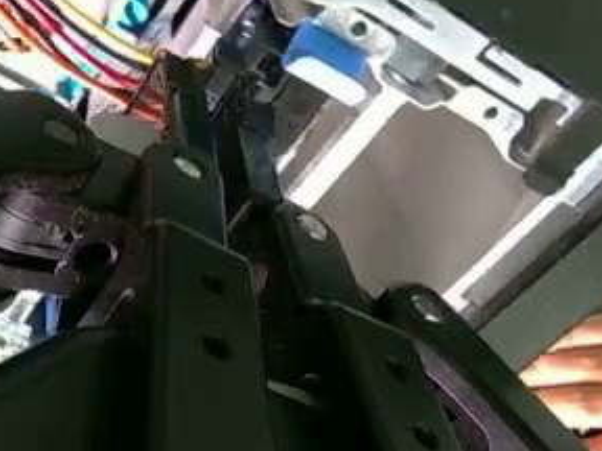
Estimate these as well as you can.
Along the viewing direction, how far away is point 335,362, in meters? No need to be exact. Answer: 0.10 m
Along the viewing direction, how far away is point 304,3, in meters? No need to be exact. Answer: 0.16 m
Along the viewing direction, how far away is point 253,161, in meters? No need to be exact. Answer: 0.15 m
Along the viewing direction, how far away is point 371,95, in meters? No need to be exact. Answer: 0.18 m
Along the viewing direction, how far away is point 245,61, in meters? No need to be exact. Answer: 0.17 m
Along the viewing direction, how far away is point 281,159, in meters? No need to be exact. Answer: 0.19 m
